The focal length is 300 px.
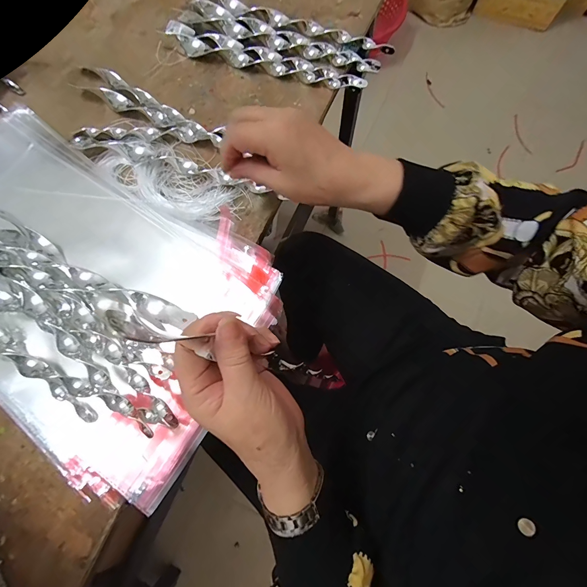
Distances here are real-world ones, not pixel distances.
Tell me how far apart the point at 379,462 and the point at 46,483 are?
1.016ft

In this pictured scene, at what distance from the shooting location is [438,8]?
1388 millimetres

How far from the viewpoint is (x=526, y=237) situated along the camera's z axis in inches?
10.80

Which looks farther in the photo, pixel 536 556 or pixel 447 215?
pixel 447 215

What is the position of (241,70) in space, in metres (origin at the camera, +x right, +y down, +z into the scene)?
(-0.070, -0.304, 0.412)

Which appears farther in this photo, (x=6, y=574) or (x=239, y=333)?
(x=6, y=574)

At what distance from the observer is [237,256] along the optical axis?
0.315 metres

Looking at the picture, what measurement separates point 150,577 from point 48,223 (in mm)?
931

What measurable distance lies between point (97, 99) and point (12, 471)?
449 millimetres

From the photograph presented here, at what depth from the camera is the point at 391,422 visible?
314 mm

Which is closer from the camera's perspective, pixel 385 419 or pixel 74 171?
pixel 385 419

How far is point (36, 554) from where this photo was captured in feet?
0.847

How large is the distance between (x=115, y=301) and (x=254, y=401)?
0.646 feet

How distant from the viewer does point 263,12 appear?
425 millimetres

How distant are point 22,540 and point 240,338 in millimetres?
279

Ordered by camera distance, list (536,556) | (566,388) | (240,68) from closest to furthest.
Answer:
(536,556)
(566,388)
(240,68)

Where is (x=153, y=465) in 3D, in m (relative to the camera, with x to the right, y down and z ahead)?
(-0.126, 0.155, 0.273)

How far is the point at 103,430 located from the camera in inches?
10.92

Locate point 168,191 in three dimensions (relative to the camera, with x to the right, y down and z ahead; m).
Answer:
(-0.146, -0.119, 0.353)

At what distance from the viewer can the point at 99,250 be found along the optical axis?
1.063 ft

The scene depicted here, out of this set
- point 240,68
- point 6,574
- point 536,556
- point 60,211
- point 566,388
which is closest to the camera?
point 536,556

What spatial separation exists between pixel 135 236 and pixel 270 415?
24.9 cm

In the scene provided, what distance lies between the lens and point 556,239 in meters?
0.271
